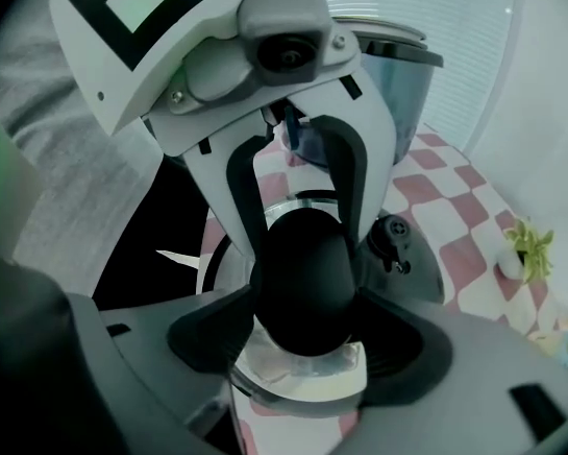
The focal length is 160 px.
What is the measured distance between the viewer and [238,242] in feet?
0.336

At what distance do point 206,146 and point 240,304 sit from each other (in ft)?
0.296

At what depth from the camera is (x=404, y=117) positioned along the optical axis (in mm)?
152

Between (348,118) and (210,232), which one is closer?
(348,118)

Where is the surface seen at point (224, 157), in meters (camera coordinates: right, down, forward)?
(-0.029, -0.033, 0.071)

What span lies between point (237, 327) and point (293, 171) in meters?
0.253

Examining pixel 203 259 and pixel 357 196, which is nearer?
pixel 357 196

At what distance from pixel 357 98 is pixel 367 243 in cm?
11.1

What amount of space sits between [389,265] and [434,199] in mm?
188

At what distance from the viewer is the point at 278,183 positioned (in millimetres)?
269

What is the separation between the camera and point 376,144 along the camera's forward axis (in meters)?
0.062

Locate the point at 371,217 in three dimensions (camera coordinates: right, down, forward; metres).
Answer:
(0.054, -0.006, 0.088)

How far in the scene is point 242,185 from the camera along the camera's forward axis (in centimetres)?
8.8

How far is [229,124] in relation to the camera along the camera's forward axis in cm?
6.3

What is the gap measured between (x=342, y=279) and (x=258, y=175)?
250mm

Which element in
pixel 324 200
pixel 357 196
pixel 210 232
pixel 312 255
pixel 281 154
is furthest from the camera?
pixel 281 154

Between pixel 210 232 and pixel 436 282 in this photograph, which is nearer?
pixel 436 282

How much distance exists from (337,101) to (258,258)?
10.2cm

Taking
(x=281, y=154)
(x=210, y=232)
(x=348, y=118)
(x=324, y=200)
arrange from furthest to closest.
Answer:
(x=281, y=154) → (x=210, y=232) → (x=324, y=200) → (x=348, y=118)

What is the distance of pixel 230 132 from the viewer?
0.065m

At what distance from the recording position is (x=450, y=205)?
175 millimetres

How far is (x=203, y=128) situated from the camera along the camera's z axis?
0.204ft

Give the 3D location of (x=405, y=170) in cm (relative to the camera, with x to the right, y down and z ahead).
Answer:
(22.2, -10.2, 22.6)
